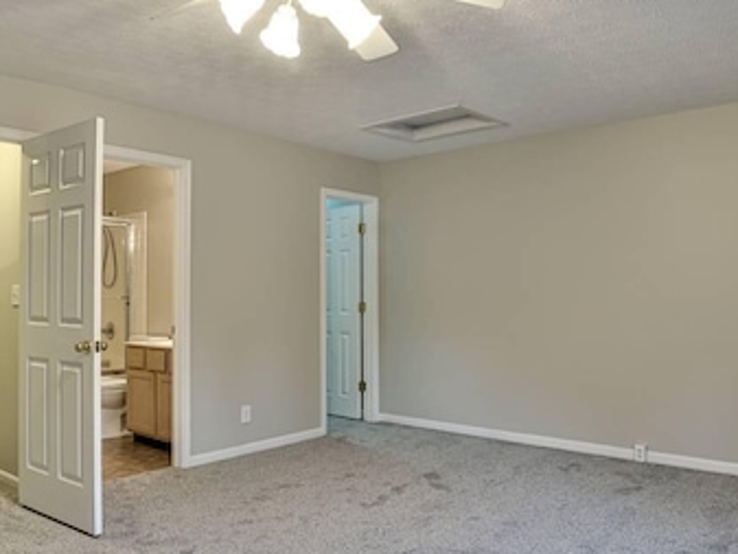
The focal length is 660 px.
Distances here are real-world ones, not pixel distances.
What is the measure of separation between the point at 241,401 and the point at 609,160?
9.89 ft

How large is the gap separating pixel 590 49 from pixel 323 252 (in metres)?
2.70

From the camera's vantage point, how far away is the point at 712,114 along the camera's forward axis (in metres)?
4.03

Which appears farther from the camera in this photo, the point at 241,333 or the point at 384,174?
the point at 384,174

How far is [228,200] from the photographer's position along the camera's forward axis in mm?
4607

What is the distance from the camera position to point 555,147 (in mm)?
4720

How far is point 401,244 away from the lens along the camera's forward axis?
18.4 ft

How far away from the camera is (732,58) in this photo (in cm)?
318

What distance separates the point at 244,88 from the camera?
3.77 meters

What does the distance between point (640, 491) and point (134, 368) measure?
148 inches

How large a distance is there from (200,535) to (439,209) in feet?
10.4

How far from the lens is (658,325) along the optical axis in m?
4.23

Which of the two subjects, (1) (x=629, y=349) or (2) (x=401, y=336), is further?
(2) (x=401, y=336)

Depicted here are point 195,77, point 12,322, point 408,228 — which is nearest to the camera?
point 195,77

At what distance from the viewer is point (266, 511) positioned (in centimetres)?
339

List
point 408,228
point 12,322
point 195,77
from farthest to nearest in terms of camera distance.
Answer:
point 408,228 → point 12,322 → point 195,77

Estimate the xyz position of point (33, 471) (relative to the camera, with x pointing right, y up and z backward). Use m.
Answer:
(-1.73, -1.01, -3.49)

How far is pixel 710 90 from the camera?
3.70m

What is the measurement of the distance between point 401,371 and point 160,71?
3.11 m

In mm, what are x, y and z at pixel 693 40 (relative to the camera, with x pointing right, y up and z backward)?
(1467, 1066, -2970)

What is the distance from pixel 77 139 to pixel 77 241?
0.49 m

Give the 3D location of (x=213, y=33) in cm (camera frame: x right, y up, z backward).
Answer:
(-68, 107, -299)

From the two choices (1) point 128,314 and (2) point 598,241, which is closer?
(2) point 598,241
